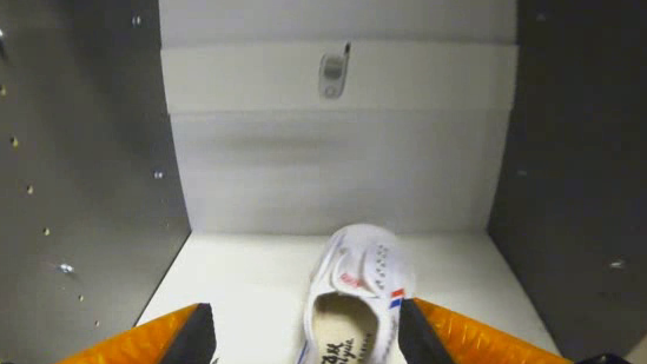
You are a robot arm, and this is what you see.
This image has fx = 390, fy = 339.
Depth ordering question: the mobile phone located at (332,74) in front of the point at (119,238) relative to the camera?
A: No
B: Yes
Answer: A
Which is more close to camera, the point at (587,114) or the point at (5,300)?
A: the point at (5,300)
B: the point at (587,114)
Answer: A
Which of these is closer to the viewer: the point at (144,344) or the cabinet floor located at (242,297)?
A: the point at (144,344)
B: the cabinet floor located at (242,297)
Answer: A
